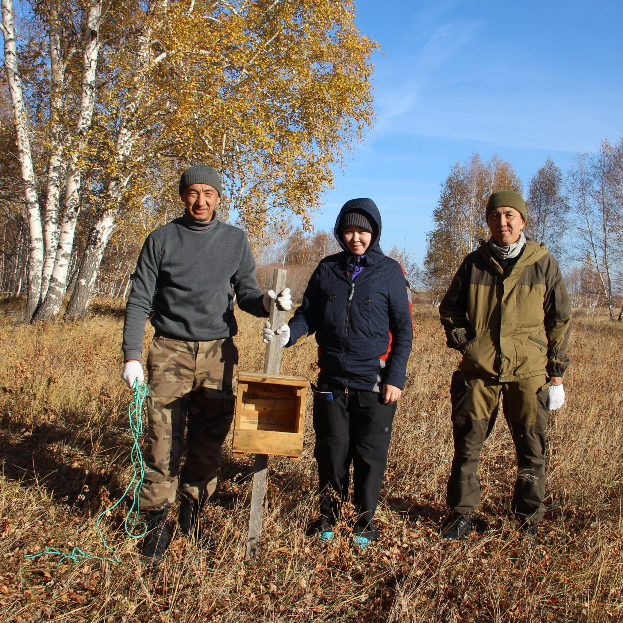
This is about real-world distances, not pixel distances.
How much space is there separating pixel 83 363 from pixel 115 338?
204 cm

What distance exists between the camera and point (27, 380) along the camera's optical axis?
457 cm

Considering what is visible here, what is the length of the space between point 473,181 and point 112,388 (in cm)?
2554

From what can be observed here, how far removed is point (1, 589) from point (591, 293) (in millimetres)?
28225

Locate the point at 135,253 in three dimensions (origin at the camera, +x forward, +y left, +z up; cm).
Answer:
(2527, 967, 320)

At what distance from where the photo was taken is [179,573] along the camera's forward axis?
2.33m

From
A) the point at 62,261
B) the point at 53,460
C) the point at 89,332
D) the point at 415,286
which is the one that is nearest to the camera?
the point at 53,460

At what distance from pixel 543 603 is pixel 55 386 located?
4.49m

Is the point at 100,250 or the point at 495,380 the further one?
the point at 100,250

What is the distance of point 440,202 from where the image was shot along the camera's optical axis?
90.9 feet

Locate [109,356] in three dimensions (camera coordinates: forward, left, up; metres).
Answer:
(5.98, 2.64, -0.59)

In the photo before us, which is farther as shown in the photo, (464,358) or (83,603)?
(464,358)

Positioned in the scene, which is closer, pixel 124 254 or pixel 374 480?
pixel 374 480

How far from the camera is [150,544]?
2.57 meters

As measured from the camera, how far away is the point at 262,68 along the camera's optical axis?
38.5 ft

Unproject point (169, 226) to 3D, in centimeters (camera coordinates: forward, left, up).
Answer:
(277, 85, 52)

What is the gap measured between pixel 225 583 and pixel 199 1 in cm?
1325

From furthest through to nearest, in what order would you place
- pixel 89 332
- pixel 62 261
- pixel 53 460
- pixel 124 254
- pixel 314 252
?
pixel 314 252
pixel 124 254
pixel 62 261
pixel 89 332
pixel 53 460

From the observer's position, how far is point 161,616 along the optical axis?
2062mm

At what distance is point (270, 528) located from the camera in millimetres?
2850

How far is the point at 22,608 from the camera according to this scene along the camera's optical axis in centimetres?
210

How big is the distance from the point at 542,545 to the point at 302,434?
1600mm

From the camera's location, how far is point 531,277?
2.91m
